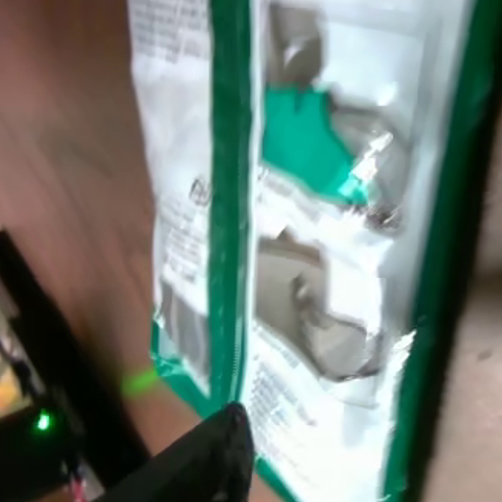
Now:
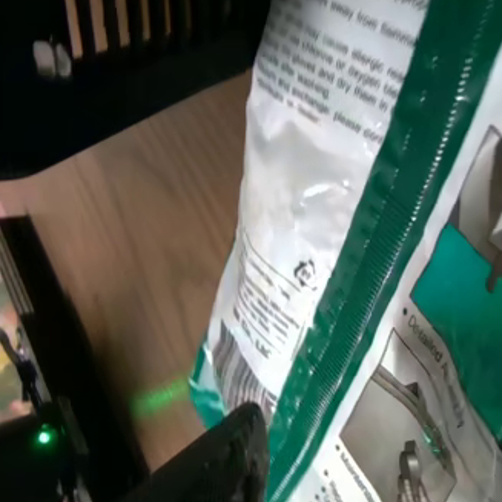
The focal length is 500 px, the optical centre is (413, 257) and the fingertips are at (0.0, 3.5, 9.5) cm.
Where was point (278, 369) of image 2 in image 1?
[201, 288]
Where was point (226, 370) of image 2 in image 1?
[172, 323]
